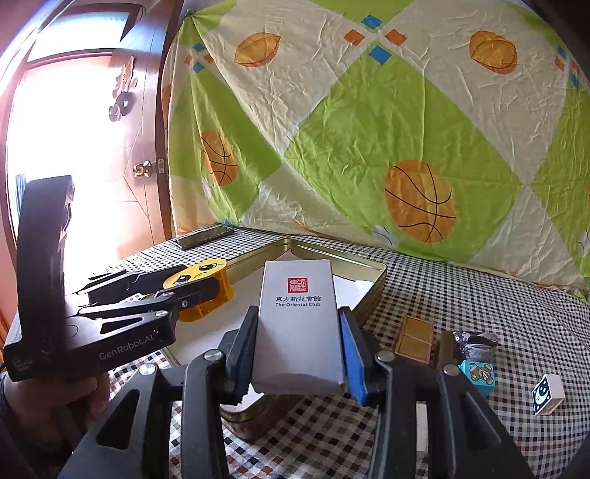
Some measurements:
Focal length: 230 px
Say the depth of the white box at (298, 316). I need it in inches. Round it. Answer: 4
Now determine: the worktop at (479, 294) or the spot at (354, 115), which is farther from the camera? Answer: spot at (354, 115)
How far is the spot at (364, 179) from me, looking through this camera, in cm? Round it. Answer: 42
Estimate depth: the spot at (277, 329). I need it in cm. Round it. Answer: 10
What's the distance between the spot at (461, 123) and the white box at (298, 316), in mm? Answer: 448
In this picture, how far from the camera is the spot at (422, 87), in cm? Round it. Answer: 29
